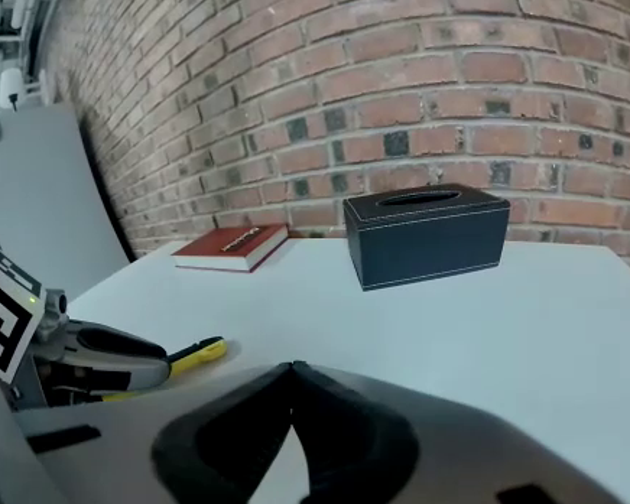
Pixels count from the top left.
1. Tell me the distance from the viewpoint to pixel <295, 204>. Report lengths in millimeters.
From where the picture was taken, pixel <295, 204> is about 466 mm away.
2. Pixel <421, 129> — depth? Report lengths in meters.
In camera coordinates, pixel <421, 129> has a depth of 0.314 m.
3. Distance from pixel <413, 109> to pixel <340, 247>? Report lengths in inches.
A string stretched from pixel <340, 247> to pixel <413, 109> would measure 10.7 in.
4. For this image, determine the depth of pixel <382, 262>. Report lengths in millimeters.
The estimated depth of pixel <382, 262> from the camera is 257 mm.
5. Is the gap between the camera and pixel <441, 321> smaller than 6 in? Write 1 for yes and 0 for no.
0
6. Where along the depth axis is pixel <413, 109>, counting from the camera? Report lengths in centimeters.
The camera sees pixel <413, 109> at a depth of 30.3 cm.
